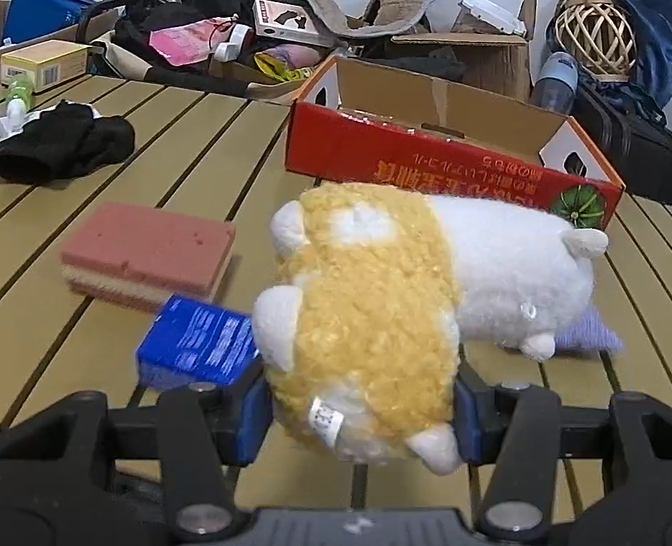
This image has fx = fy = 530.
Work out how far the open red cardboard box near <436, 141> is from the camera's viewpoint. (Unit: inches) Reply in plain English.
Relative to the camera, the open red cardboard box near <436, 141> sits at a depth of 17.7in.
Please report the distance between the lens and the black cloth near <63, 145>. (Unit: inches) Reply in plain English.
Relative to the camera, the black cloth near <63, 145> sits at a depth of 15.5in.
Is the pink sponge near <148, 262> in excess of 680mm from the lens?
No
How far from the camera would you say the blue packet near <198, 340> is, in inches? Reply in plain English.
The estimated depth of the blue packet near <198, 340> from the camera is 10.3in.
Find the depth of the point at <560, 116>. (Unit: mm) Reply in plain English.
In this image, the depth of the point at <560, 116> is roughly 627mm.
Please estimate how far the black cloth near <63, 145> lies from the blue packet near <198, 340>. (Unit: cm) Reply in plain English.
The real-world distance between the black cloth near <63, 145> and the blue packet near <198, 340> is approximately 24.9cm.
